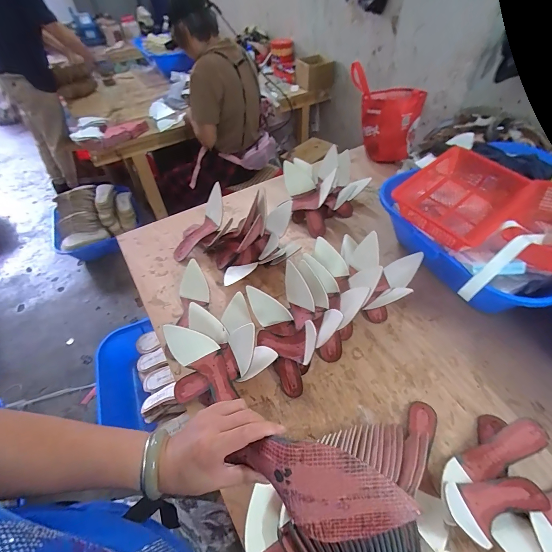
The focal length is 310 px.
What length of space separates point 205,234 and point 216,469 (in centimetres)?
74.6

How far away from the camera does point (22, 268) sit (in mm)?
2076

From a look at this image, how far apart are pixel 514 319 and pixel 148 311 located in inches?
38.26

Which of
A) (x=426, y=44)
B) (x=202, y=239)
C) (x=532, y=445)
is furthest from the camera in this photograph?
(x=426, y=44)

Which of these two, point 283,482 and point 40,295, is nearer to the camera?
point 283,482

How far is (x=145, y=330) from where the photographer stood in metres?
1.504

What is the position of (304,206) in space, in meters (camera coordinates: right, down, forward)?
(0.095, -0.234, 1.045)

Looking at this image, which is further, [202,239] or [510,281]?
[202,239]

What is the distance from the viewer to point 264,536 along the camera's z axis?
0.516 meters

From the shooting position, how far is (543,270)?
2.182 ft

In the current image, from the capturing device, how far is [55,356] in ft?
5.348

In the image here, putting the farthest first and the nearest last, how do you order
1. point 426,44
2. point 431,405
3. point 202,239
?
point 426,44 > point 202,239 > point 431,405

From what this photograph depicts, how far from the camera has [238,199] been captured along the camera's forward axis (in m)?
1.218

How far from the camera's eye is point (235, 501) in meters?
0.558

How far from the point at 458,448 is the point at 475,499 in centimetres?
9.9

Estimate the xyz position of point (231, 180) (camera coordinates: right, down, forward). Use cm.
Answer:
(-23.4, -50.0, 161.5)

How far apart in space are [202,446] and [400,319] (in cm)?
62.7

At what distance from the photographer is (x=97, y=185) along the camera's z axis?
2.081m

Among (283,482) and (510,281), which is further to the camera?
(510,281)

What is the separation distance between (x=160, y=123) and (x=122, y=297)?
3.377ft

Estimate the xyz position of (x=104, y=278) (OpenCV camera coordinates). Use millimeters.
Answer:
(-1073, 13, 1930)

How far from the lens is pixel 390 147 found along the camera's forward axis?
1.271 metres

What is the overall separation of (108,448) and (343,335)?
55.8 centimetres
